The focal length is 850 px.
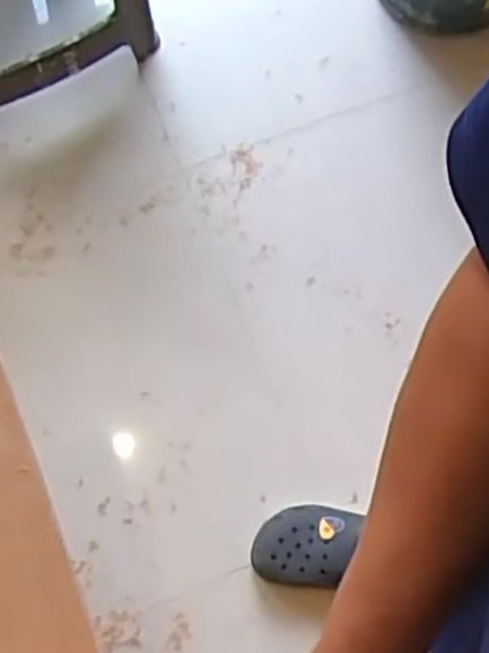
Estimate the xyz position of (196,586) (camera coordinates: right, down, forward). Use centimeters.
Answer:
(-6.7, 36.3, 118.7)

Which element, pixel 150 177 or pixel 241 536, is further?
pixel 150 177

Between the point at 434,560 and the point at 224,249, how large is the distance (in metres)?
0.97

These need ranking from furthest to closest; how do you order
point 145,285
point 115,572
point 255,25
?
1. point 255,25
2. point 145,285
3. point 115,572

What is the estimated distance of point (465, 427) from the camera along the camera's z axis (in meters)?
0.37

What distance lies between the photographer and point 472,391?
1.180ft

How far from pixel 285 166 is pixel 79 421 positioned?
51.6cm

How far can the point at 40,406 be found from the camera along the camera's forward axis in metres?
1.19

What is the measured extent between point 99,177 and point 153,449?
435mm

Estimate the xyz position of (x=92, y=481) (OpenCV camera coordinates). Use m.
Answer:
(-0.215, 0.219, 1.203)

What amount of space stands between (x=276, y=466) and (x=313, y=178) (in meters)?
0.46

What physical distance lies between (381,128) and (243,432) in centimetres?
53.0

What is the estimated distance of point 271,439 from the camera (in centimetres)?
125.3

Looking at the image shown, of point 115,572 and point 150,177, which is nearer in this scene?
point 115,572

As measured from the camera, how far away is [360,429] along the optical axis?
4.147 ft

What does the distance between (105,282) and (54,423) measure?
0.23m

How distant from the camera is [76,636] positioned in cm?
44.1

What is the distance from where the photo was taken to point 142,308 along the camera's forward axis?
50.30 inches

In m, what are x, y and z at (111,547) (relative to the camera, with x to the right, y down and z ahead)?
(-0.186, 0.306, 1.179)

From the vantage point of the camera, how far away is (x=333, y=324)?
1288mm

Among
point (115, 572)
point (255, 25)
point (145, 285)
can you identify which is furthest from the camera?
point (255, 25)

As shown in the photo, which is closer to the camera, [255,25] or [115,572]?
[115,572]

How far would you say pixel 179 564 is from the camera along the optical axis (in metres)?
1.19
